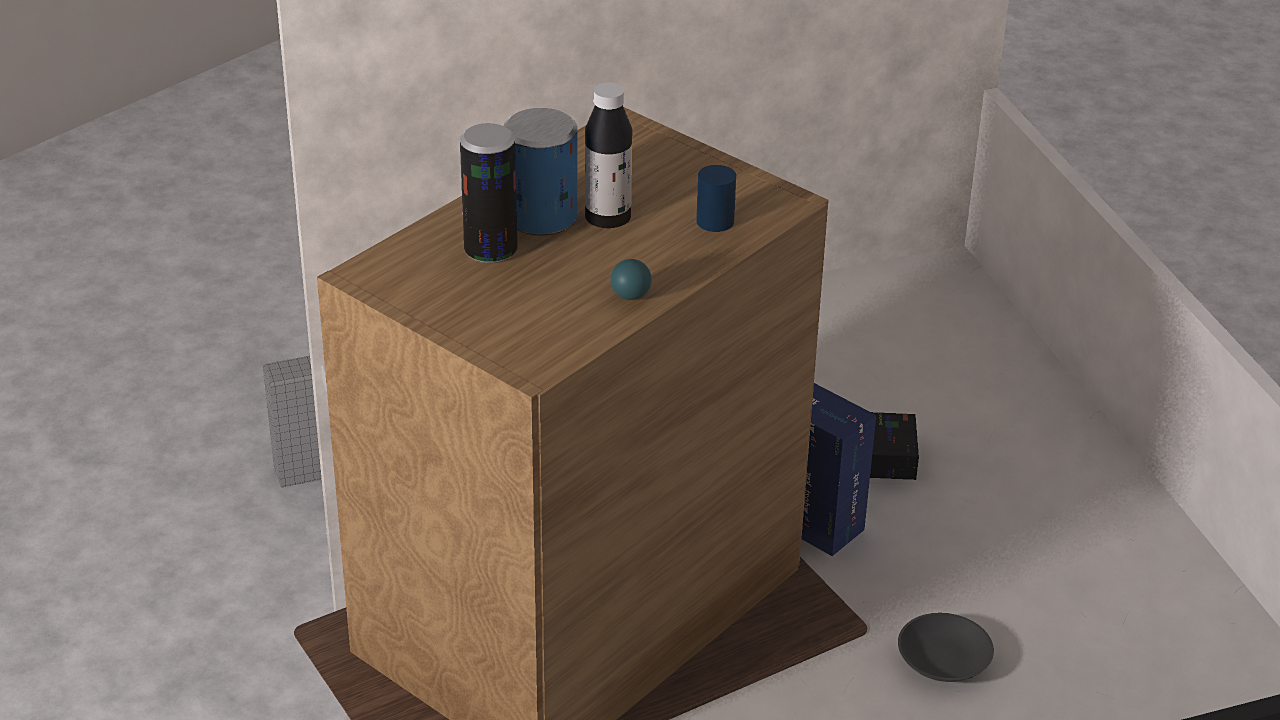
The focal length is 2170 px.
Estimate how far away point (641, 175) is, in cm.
228.8
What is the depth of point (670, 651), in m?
2.389
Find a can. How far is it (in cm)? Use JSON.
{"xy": [545, 170], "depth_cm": 214.3}
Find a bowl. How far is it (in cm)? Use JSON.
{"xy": [945, 647], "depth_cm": 245.2}
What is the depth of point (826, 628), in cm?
247.5
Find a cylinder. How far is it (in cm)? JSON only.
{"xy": [716, 198], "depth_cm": 218.0}
